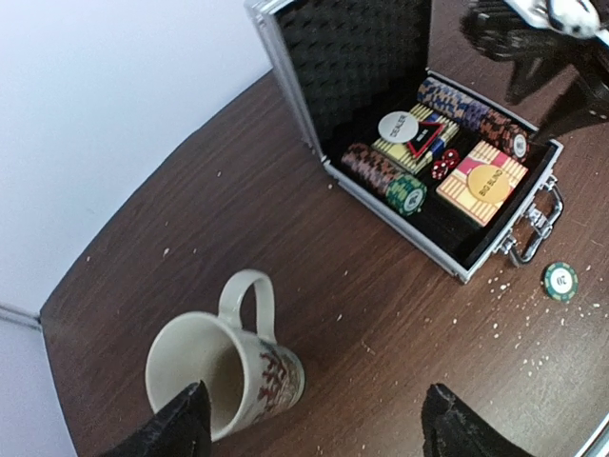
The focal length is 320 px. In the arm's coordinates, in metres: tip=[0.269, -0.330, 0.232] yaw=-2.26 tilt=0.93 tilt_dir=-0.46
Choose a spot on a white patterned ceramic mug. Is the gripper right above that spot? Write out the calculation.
White patterned ceramic mug: at (252, 376)
Spot straight below the gripper: (381, 392)
Error right in the picture ≈ -0.070 m
Error up in the picture ≈ 0.013 m
Picture right, in the arm's axes = (cos(yaw), sin(yaw)) = (cos(-2.26), sin(-2.26)) = (-0.636, -0.772)
Picture up, in the arm's axes = (-sin(yaw), cos(yaw)) = (0.772, -0.636)
Move = error right · picture right + error up · picture up = -0.070 · (-0.636, -0.772) + 0.013 · (0.772, -0.636) = (0.055, 0.046) m
Target = tip + move = (0.269, -0.330) + (0.055, 0.046) = (0.324, -0.284) m
Distance to move = √(0.055² + 0.046²) = 0.072 m
Lined up (within 0.02 m)? 0.072 ≥ 0.02, so no
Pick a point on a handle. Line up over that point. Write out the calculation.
Handle: at (233, 292)
Spot straight below the gripper: (381, 392)
Error right in the picture ≈ -0.092 m
Error up in the picture ≈ 0.073 m
Picture right, in the arm's axes = (cos(yaw), sin(yaw)) = (cos(-2.26), sin(-2.26)) = (-0.636, -0.772)
Picture up, in the arm's axes = (-sin(yaw), cos(yaw)) = (0.772, -0.636)
Move = error right · picture right + error up · picture up = -0.092 · (-0.636, -0.772) + 0.073 · (0.772, -0.636) = (0.115, 0.025) m
Target = tip + move = (0.269, -0.330) + (0.115, 0.025) = (0.384, -0.305) m
Distance to move = √(0.115² + 0.025²) = 0.118 m
Lined up to begin with (within 0.02 m)? 0.118 ≥ 0.02, so no
